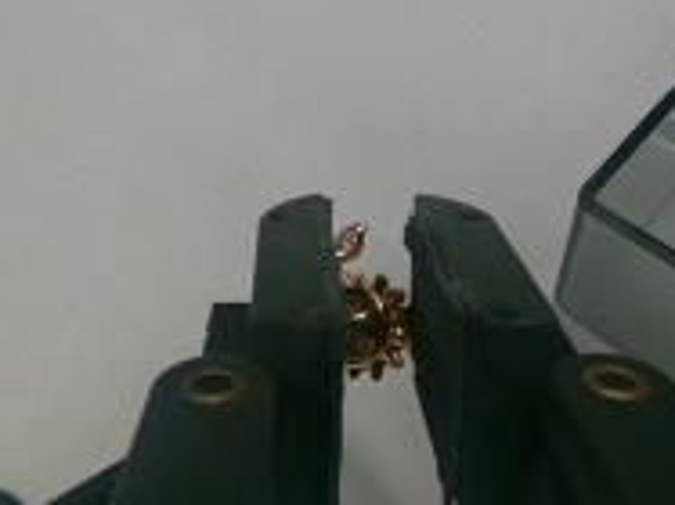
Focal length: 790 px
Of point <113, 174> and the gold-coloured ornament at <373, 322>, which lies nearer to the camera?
The gold-coloured ornament at <373, 322>, by the look of it.

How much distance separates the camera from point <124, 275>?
6.2 inches.

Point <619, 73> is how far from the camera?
Maybe 6.7 inches.

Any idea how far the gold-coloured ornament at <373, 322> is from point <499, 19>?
4.3 inches or so.

